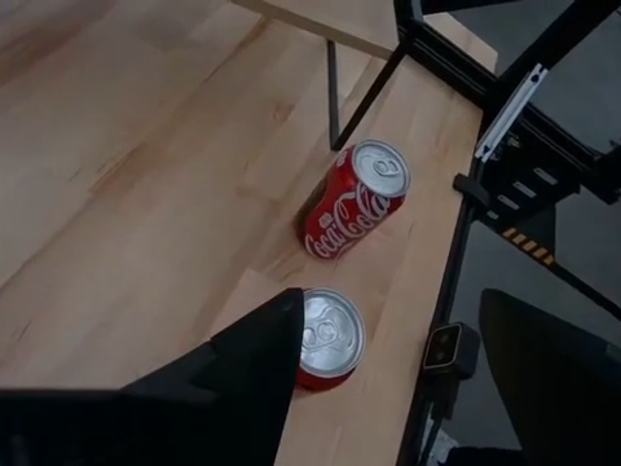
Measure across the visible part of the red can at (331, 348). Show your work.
True size: about 5.8 cm
Edge pixels: (328, 388), (336, 292)
Apparent size = sqrt((336 - 328)^2 + (388 - 292)^2) = 96 px
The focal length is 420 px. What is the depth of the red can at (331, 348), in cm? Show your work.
Distance from the camera = focal length * true size / apparent size = 420 * 5.8 / 96 = 25.4 cm
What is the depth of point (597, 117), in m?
2.836
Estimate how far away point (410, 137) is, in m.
0.560
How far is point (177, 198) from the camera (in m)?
0.376
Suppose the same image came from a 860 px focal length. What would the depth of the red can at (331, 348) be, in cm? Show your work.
Distance from the camera = focal length * true size / apparent size = 860 * 5.8 / 96 = 52.0 cm
